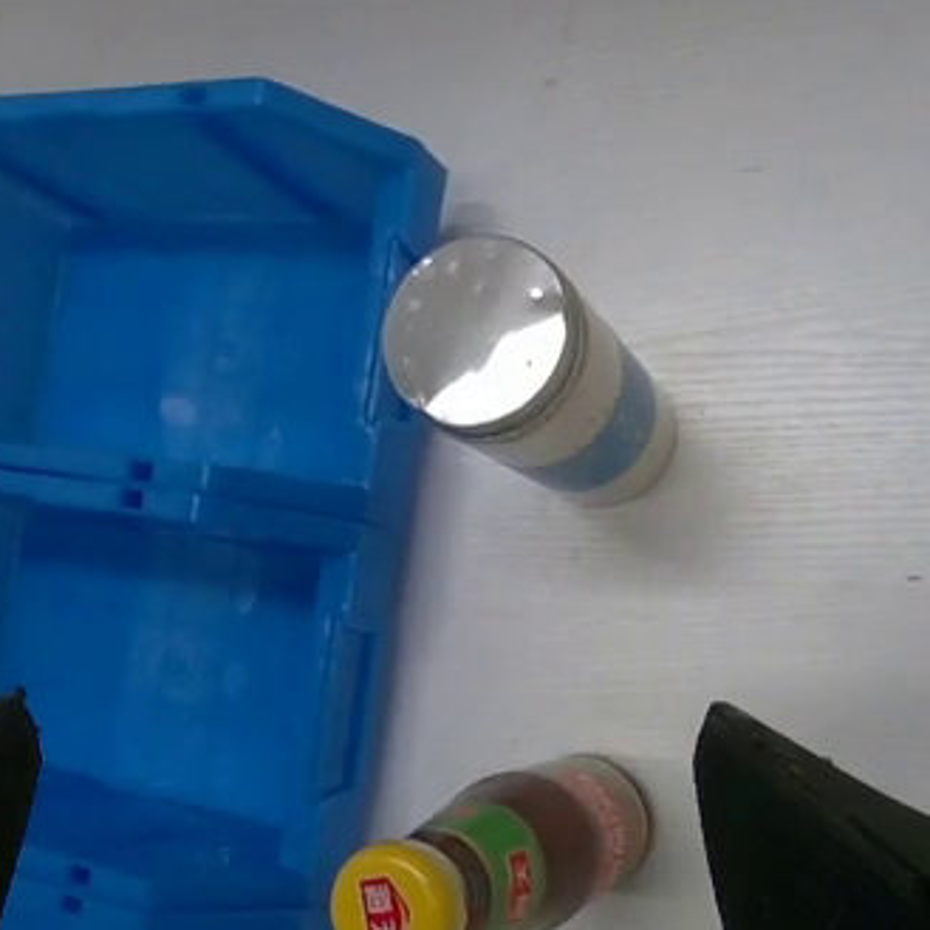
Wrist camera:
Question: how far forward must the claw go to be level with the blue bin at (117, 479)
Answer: Estimated 0.213 m.

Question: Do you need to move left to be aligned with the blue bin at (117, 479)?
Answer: yes

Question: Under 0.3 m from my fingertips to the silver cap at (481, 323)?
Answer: yes

